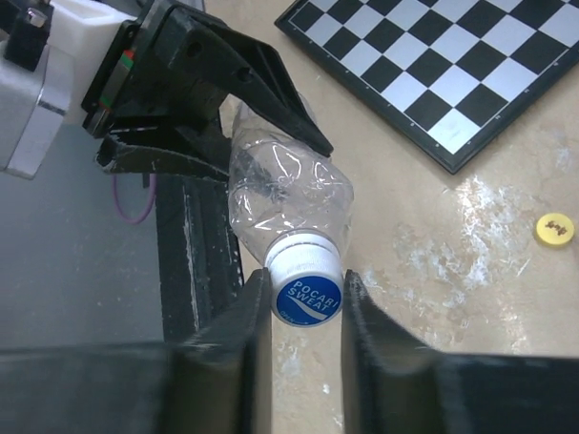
Suppose the yellow cap at (x=554, y=228) is to be moved into the white cap at (x=303, y=261)'s column of the photo. Is the needed shift toward the right?
Answer: no
If a vertical line is drawn on the image halfway between the white cap at (x=303, y=261) and the yellow cap at (x=554, y=228), is the yellow cap at (x=554, y=228) to its right or left?
Answer: right
Would `dist(the yellow cap at (x=554, y=228)) < dist(the bottle at (x=291, y=199))` evaluate to true, with dist measured from the camera?
Answer: no
If you stood in front of the camera looking at it, would the chessboard at (x=448, y=71) be on your left?
Answer: yes
